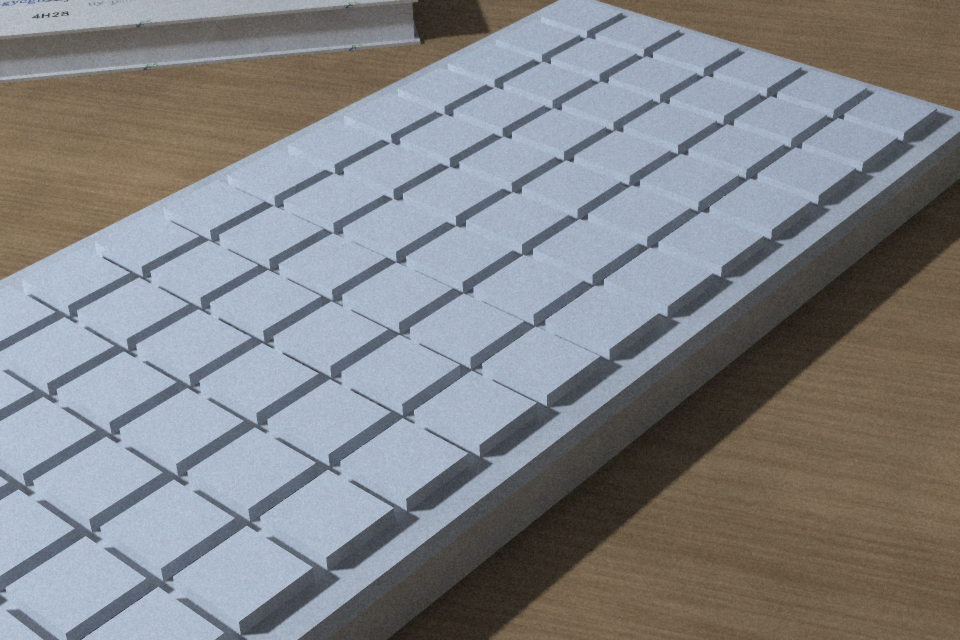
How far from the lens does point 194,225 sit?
1.158 ft

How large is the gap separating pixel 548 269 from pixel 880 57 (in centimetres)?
16.7

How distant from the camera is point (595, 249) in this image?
13.32 inches

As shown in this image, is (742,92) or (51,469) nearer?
(51,469)

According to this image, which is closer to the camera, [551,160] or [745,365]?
[745,365]

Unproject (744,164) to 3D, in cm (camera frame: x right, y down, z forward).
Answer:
(6.1, -3.6, 36.7)

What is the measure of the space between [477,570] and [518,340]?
5.0cm

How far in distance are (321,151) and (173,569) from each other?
141mm

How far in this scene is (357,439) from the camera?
0.29m

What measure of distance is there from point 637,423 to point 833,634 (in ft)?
0.19

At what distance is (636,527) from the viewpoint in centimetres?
29.1

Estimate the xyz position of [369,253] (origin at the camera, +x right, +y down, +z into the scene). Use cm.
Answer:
(-2.3, -1.4, 34.0)

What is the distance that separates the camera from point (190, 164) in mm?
411

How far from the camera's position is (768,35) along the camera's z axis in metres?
0.47

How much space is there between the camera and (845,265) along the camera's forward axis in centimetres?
35.6

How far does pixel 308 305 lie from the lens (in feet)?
1.06

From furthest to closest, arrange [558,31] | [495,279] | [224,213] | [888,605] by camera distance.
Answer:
[558,31] > [224,213] > [495,279] > [888,605]
